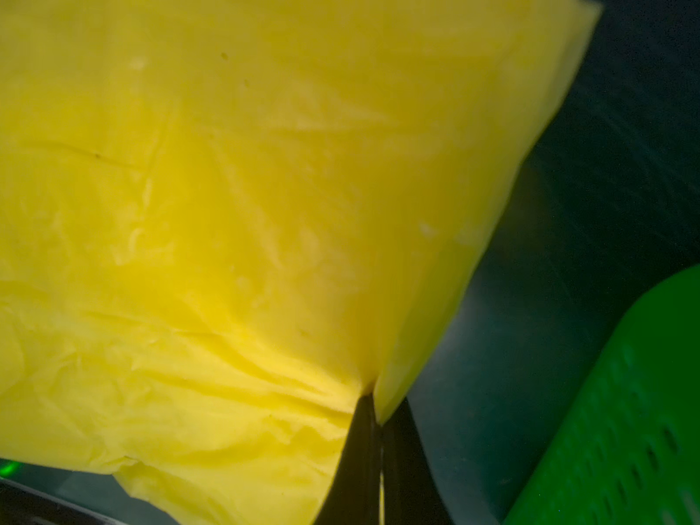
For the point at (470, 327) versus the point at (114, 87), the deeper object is the point at (470, 327).
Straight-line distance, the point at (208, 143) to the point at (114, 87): 1.1 inches.
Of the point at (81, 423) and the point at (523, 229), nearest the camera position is the point at (523, 229).
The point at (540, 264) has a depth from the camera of 3.8 inches.
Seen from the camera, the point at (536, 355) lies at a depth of 4.3 inches.
